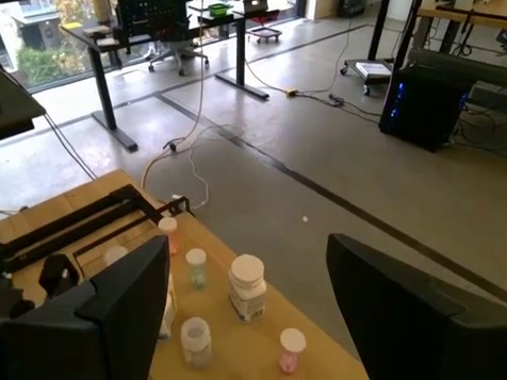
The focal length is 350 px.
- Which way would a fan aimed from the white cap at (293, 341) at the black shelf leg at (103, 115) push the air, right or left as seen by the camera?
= left
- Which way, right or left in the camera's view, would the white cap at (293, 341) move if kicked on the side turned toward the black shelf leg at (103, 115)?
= right
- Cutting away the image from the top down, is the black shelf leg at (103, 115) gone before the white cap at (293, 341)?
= yes
